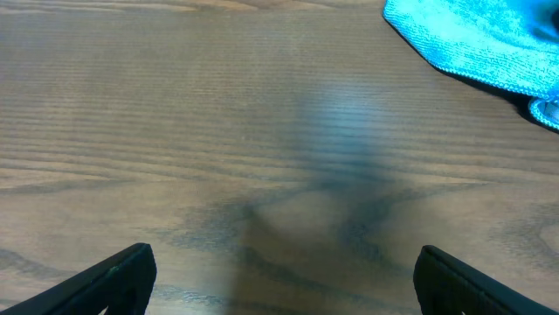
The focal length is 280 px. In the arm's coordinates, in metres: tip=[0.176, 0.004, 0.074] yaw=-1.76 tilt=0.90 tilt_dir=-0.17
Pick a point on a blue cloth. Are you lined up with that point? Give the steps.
Blue cloth: at (487, 39)
Going straight down, the gripper lands at: (283, 274)
Gap right in the image ≈ 0.173 m
Gap up in the image ≈ 0.184 m
Image right, in the arm's axes = (cos(yaw), sin(yaw)) = (cos(-1.76), sin(-1.76)) = (-0.188, -0.982)
Image up, in the arm's axes = (-sin(yaw), cos(yaw)) = (0.982, -0.188)
Move = gap right × image right + gap up × image up = 0.173 × (-0.188, -0.982) + 0.184 × (0.982, -0.188) = (0.148, -0.204) m
New position = tip + move = (0.176, 0.004) + (0.148, -0.204) = (0.324, -0.200) m
Distance to move = √(0.148² + (-0.204)²) = 0.252 m
Lined up (within 0.02 m)? 0.252 ≥ 0.02, so no
